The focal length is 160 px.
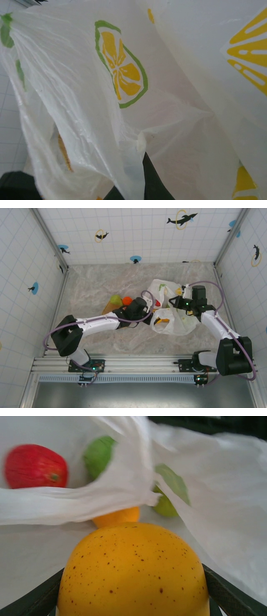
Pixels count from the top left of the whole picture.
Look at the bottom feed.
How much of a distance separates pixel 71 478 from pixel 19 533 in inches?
3.84

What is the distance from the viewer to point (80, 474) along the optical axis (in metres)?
0.24

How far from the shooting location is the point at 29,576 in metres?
0.17

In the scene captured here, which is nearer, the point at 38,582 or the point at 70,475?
the point at 38,582

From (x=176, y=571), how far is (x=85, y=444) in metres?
0.26

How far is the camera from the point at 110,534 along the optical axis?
0.08m

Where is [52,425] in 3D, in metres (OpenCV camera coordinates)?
(-0.124, -0.140, 0.248)

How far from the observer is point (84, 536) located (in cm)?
21.6

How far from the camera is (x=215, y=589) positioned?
6.6cm

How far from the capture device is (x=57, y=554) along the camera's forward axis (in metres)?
0.20

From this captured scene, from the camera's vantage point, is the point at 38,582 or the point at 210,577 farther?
the point at 38,582

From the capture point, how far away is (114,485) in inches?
5.02

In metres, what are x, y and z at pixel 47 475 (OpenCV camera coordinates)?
(-0.089, -0.043, 0.169)

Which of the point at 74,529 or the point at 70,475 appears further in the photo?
the point at 70,475

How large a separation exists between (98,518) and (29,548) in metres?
0.08

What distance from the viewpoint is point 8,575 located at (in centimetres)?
16.8
